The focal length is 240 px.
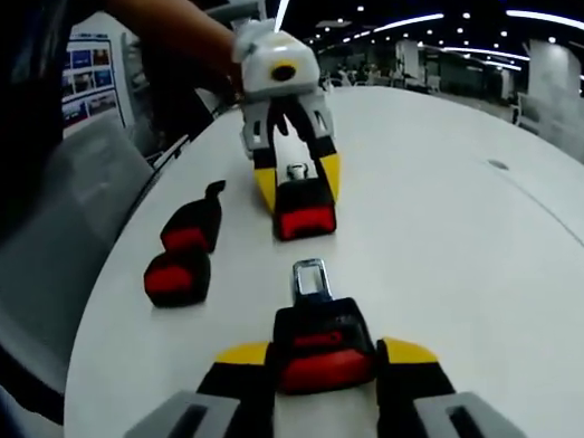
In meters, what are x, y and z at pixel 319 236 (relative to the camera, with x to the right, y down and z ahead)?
(0.024, 0.015, 0.203)

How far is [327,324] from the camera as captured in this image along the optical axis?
107mm

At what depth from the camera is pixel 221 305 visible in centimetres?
15.9

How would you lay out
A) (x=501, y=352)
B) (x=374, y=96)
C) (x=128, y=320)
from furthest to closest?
(x=374, y=96), (x=128, y=320), (x=501, y=352)

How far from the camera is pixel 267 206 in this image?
258 millimetres

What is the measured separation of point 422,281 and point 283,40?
0.24 m

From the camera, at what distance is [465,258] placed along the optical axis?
150 millimetres

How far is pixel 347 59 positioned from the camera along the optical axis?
209.01 inches

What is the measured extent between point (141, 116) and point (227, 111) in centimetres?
146.9

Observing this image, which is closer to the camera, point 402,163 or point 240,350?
point 240,350

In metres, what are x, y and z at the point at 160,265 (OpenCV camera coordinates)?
(-0.101, 0.033, 0.157)

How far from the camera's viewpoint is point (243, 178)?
0.33m

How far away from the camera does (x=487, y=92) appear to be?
3576 mm

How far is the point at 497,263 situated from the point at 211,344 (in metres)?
0.23

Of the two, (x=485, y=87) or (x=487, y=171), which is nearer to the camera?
(x=487, y=171)

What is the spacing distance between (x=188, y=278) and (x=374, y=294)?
12.9 centimetres

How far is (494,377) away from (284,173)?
31.7 centimetres

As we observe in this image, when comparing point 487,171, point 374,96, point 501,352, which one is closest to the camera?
point 501,352

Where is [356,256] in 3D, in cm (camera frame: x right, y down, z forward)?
(5.0, 2.9, 17.6)

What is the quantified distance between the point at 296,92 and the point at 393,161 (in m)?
0.17

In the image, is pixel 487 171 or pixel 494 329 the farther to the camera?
pixel 487 171

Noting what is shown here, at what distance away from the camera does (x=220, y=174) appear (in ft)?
1.19

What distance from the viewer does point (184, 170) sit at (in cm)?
42.9
